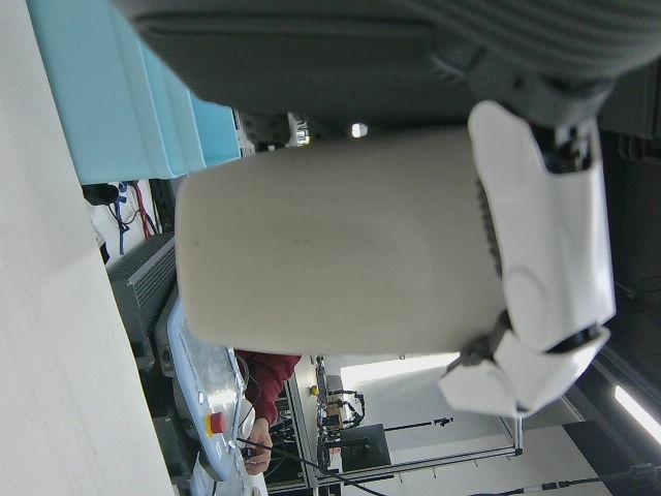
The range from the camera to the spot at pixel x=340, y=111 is 4 inches.
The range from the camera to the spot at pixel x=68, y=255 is 16 inches.
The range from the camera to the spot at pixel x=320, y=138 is 4 inches.
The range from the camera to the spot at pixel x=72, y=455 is 15 inches.
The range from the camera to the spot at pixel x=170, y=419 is 25 inches.
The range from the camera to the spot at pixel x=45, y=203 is 16 inches.
